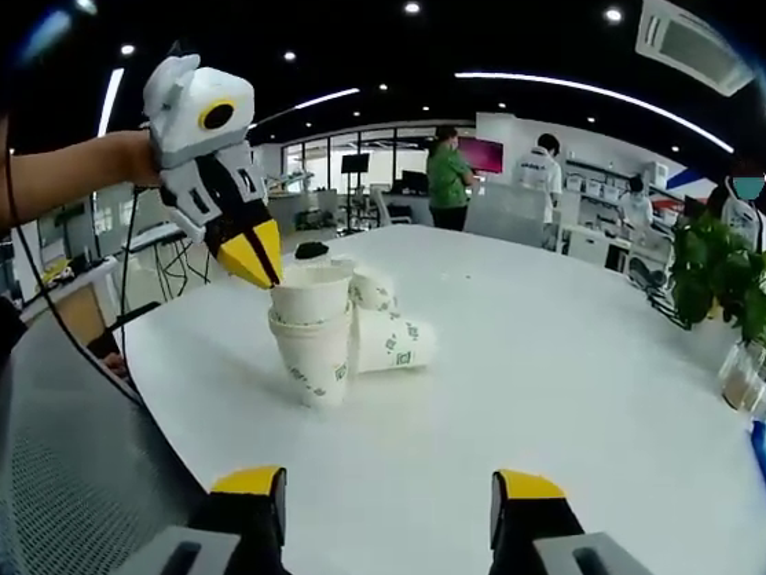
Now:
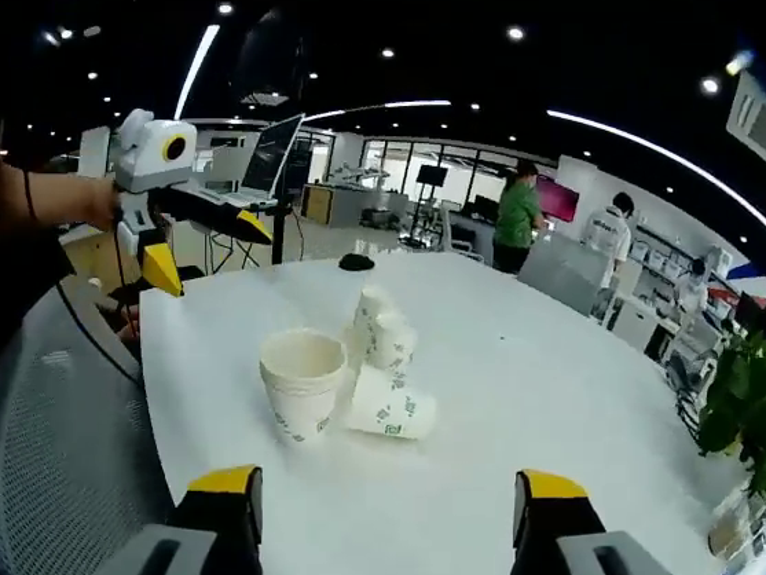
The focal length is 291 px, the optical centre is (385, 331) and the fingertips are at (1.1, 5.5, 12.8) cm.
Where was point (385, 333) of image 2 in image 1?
[367, 281]
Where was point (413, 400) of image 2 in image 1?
[414, 325]
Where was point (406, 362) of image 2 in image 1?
[392, 306]
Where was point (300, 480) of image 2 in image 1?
[324, 436]
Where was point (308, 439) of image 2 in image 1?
[329, 392]
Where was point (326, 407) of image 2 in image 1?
[341, 352]
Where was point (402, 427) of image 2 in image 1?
[411, 353]
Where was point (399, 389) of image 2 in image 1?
[398, 319]
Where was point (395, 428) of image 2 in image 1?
[405, 356]
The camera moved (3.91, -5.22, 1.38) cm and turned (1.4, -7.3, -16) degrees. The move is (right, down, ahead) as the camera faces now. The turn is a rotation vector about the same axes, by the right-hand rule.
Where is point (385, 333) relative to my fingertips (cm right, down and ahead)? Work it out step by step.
Same point in image 1: (367, 281)
Lens distortion: small
With the camera's turn undone = (367, 281) rotated by (-1.4, 7.3, 16) degrees = (417, 290)
Parallax in y = 290 − 333 = -43 px
Pixels from centre = 290 − 331 = -41 px
Depth = (focal length × move down − pixels from centre × move ahead) ÷ parallax = (291 × (-5.22) − (-41) × 1.38) ÷ (-43) = (-1519.02 − (-56.58)) ÷ (-43) = -1462.44 ÷ (-43) = 34.0 cm
Right of the camera = (x − centre x) × depth ÷ focal length = (385 − 385) × 34.0 ÷ 291 = 0.0 cm
Down from the camera = (y − centre y) × depth ÷ focal length = (333 − 331) × 34.0 ÷ 291 = 0.2 cm
Offset = (right, down, depth) − fingertips = (0.0, 0.2, 34.0) − (1.1, 5.5, 12.8) = (-1.1, -5.3, 21.2) cm
If I closed now, would that point be between the fingertips? no
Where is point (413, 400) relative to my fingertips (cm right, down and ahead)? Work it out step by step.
Same point in image 1: (414, 325)
Lens distortion: small
With the camera's turn undone = (414, 325) rotated by (-1.4, 7.3, 16) degrees = (451, 346)
Parallax in y = 346 − 400 = -54 px
Pixels from centre = 346 − 331 = 15 px
Depth = (focal length × move down − pixels from centre × move ahead) ÷ parallax = (291 × (-5.22) − 15 × 1.38) ÷ (-54) = (-1519.02 − 20.7) ÷ (-54) = -1539.72 ÷ (-54) = 28.5 cm
Right of the camera ≈ 2.9 cm
Down from the camera ≈ 6.9 cm
Offset = (right, down, depth) − fingertips = (2.9, 6.9, 28.5) − (1.1, 5.5, 12.8) = (1.8, 1.4, 15.7) cm
If I closed now, would that point be between the fingertips? no
